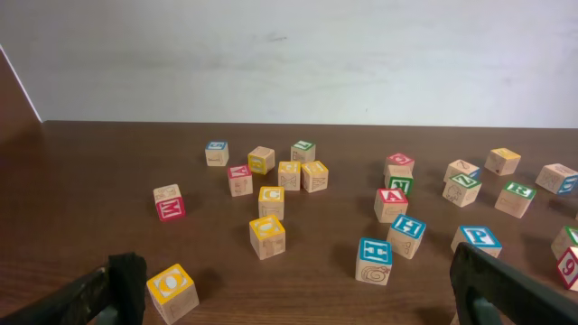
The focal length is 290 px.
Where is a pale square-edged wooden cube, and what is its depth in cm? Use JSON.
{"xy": [374, 263], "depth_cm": 27.1}
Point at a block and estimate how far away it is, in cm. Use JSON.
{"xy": [172, 284], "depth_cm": 24.8}
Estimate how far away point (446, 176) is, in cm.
43.2
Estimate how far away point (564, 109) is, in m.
0.59
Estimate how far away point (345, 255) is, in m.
0.32
